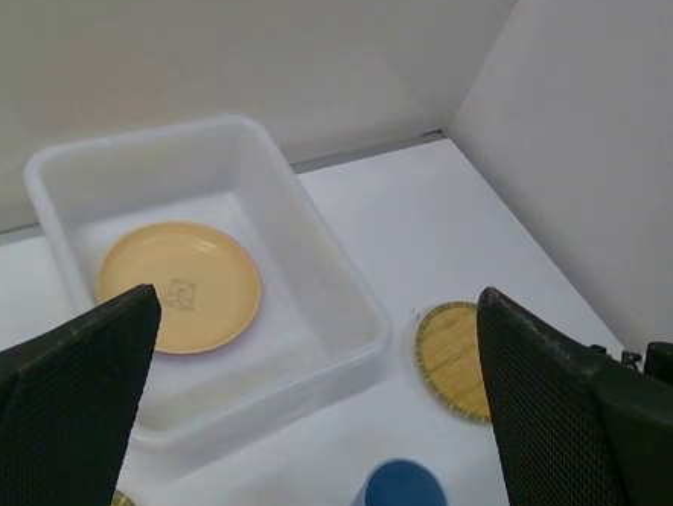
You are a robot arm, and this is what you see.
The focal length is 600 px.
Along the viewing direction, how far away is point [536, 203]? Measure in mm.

~1024 mm

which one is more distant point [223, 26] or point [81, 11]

point [223, 26]

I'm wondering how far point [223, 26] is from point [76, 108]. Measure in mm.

~194 mm

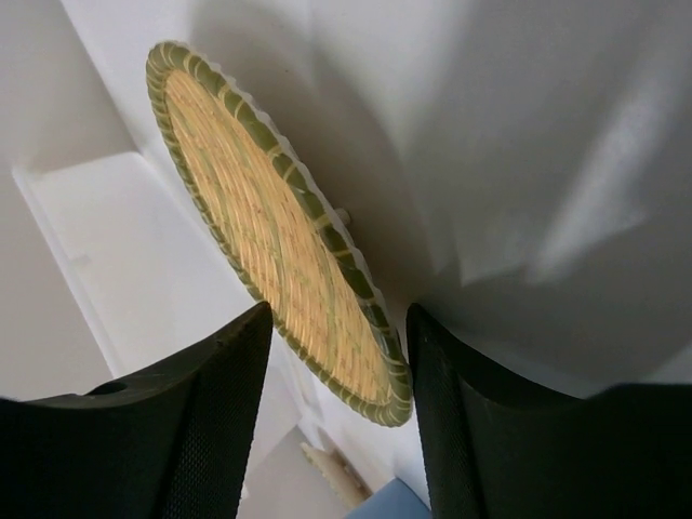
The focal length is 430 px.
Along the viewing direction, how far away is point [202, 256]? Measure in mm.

~414 mm

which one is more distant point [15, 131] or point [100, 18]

point [15, 131]

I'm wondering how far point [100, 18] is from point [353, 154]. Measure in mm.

~286 mm

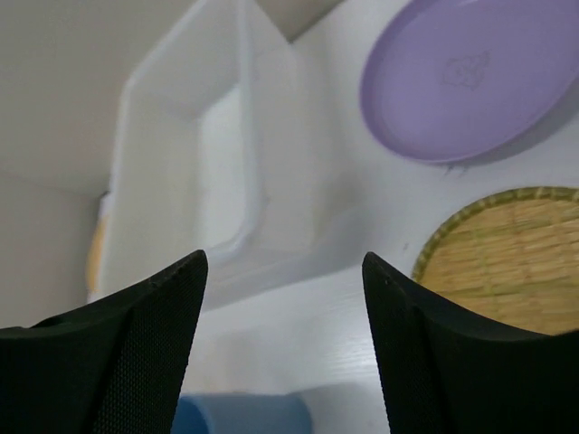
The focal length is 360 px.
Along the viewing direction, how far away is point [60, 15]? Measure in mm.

~487 mm

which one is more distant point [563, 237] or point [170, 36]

point [170, 36]

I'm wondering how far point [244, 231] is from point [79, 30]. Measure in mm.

~449 mm

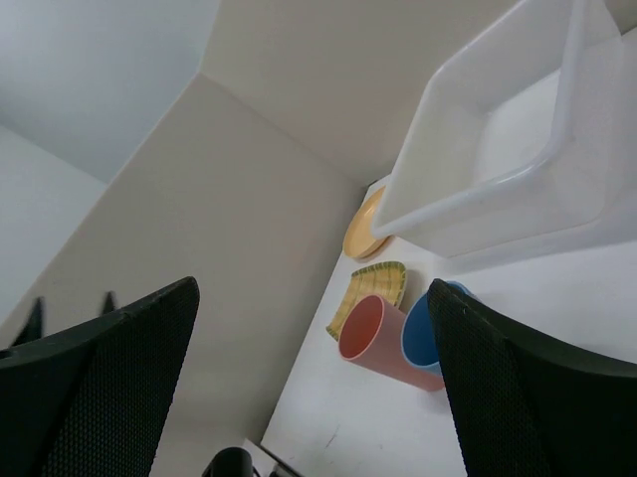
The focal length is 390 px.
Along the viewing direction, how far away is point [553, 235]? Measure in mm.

~456 mm

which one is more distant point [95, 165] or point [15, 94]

point [95, 165]

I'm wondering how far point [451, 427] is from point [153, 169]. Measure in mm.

~814 mm

